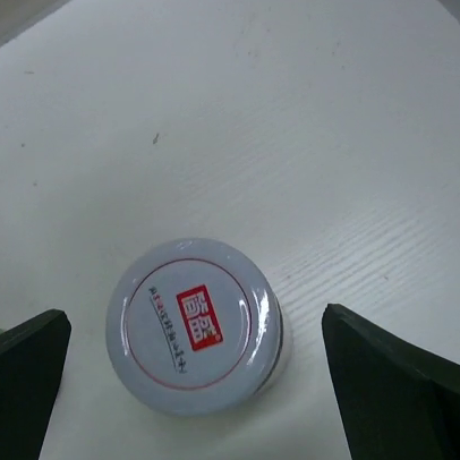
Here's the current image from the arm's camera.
teleop here, will the grey-lidded jar fit between the pads at 0.1 m open? Reply YES or NO.
=> YES
Camera distance of the grey-lidded jar?
=> 0.150 m
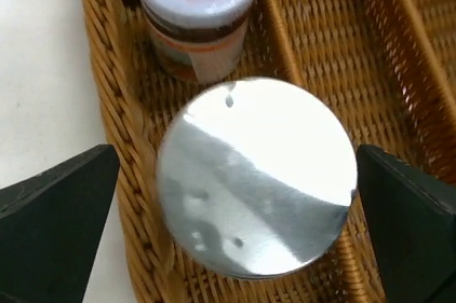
teleop here, will the silver-capped jar at (257,171) fit between the pads at 0.1 m open? Reply YES or NO.
=> YES
Camera distance of the silver-capped jar at (257,171)?
=> 0.117 m
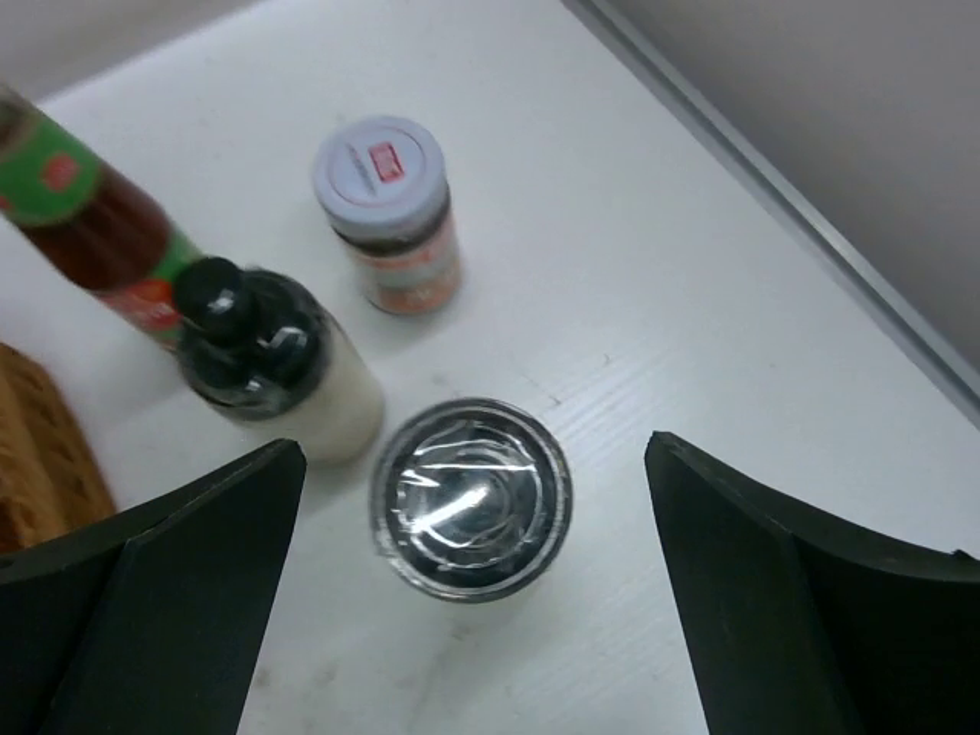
Camera distance of the silver-capped jar at (470,493)?
=> 0.188 m
